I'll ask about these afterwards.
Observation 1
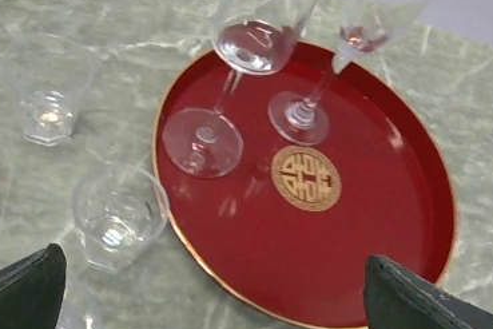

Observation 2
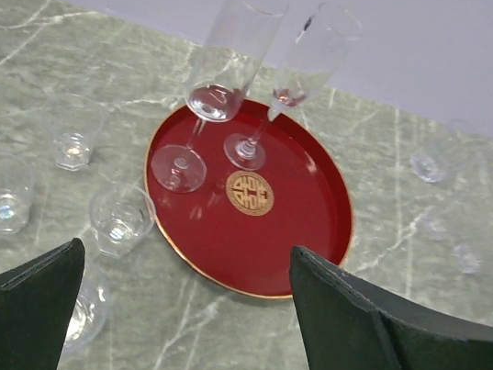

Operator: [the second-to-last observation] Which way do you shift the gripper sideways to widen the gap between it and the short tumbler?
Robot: Right.
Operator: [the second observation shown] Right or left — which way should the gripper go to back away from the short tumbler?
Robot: Right.
